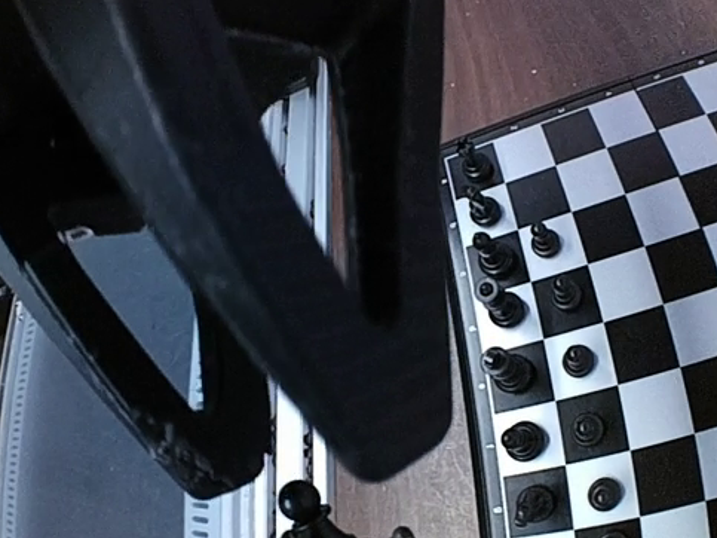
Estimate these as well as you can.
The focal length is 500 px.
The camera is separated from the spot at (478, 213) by 27.5 cm.
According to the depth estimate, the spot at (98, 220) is 9.0 cm from the camera.
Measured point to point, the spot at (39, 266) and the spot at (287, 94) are 40.3 cm apart.
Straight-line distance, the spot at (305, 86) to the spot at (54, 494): 48.5 cm.
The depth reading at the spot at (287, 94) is 44.1 cm.
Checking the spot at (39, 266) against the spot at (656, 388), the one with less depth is the spot at (39, 266).
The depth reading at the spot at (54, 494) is 42.9 cm.
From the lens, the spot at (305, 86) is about 43.5 cm away.
